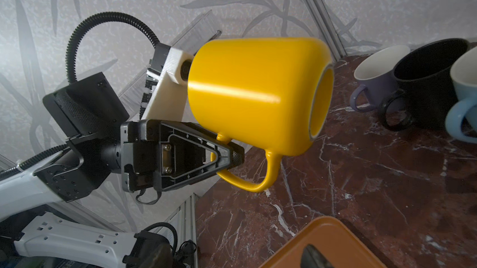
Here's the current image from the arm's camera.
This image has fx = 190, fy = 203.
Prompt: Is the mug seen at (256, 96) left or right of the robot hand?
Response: right

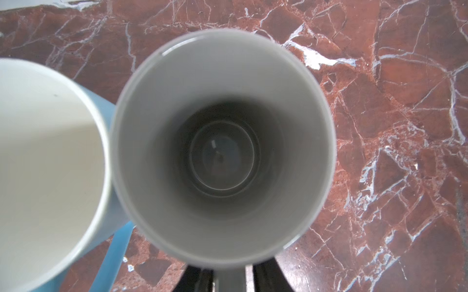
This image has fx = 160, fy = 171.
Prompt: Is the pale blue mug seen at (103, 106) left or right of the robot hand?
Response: left

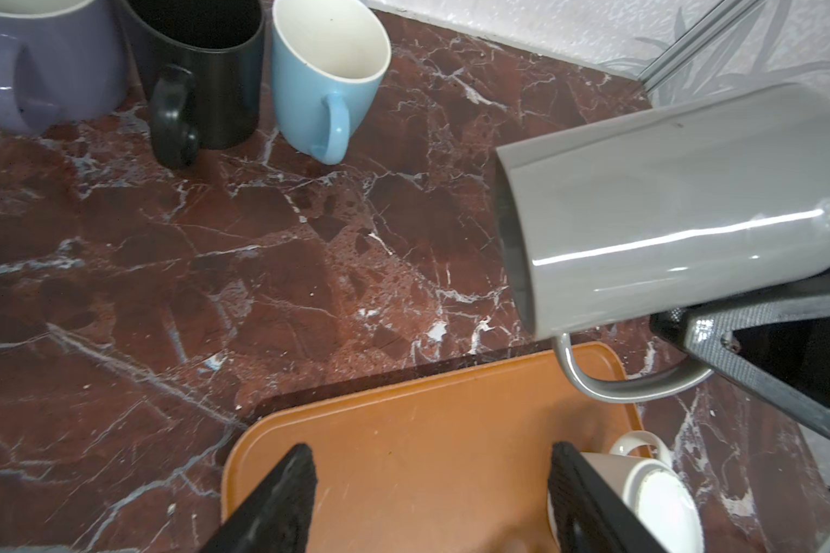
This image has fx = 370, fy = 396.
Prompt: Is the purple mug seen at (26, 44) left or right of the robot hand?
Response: left

